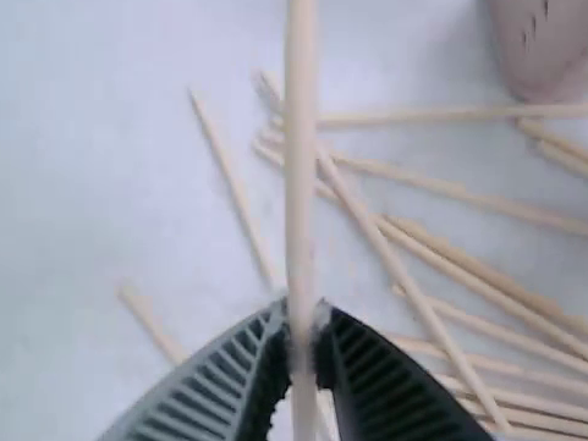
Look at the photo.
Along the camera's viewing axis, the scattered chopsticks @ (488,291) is 0.240 m out.
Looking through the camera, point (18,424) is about 0.278 m away.
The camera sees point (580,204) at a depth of 0.232 m.
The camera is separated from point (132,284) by 0.263 m.
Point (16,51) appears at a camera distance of 0.257 m.
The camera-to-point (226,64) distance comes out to 0.245 m.
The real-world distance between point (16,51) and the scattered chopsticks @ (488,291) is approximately 0.237 m.
